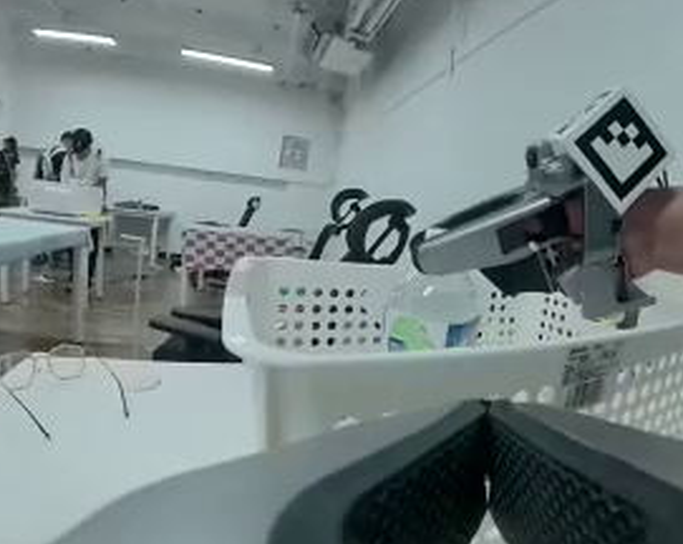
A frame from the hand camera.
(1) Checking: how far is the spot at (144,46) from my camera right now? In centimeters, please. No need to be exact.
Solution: That's 538 centimeters.
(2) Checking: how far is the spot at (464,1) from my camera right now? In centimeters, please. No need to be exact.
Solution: Somewhere near 219 centimeters.
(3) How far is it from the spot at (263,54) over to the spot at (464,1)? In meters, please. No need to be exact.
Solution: I get 4.03 meters.
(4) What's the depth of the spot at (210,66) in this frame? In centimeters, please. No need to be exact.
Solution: That's 570 centimeters.
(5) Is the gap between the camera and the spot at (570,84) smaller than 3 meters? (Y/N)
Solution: Y
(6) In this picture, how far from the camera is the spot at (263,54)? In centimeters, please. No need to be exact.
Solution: It's 540 centimeters away.
